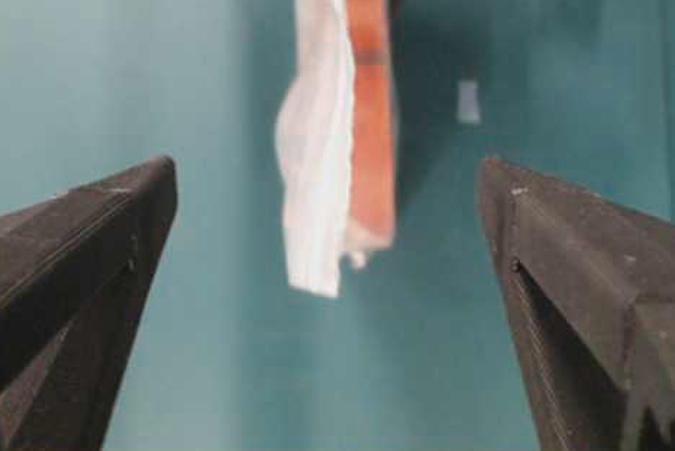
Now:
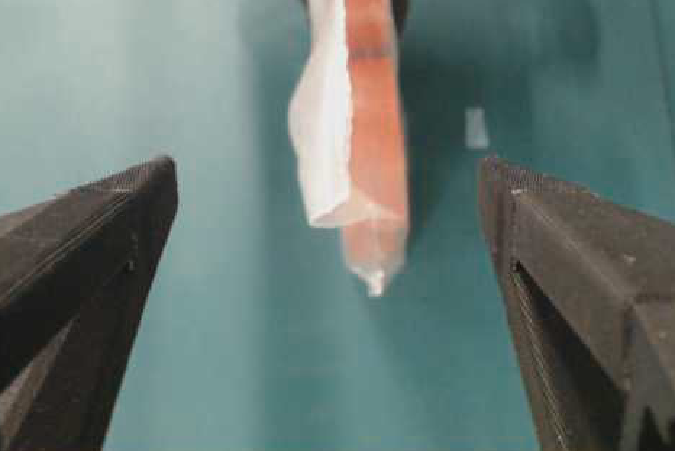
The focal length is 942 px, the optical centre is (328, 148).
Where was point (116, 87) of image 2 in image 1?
[100, 40]
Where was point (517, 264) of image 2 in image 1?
on the gripper
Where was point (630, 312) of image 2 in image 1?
on the gripper
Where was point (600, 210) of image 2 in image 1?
on the gripper
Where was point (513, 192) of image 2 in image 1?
on the gripper
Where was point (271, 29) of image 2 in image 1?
out of view
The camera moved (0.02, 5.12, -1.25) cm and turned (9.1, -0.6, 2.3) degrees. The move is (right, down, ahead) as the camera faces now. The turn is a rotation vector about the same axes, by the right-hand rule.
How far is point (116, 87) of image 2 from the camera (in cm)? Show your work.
Same point in image 1: (100, 40)
Lens distortion: small
Corrected for the turn = (100, 40) rotated by (-9.1, 0.6, -2.3) degrees = (110, 199)
Disparity in y = 199 - 87 = 112 px
Pixels from centre = 199 - 148 = 51 px
Depth = (focal length * move down - pixels from centre * move ahead) / disparity = (942 * 5.12 - 51 * (-1.25)) / 112 = (4823.04 - (-63.75)) / 112 = 4886.79 / 112 = 43.6 cm
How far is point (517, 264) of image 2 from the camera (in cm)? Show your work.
Same point in image 1: it moves with the camera, so can't triangulate
Estimated depth: about 13.3 cm
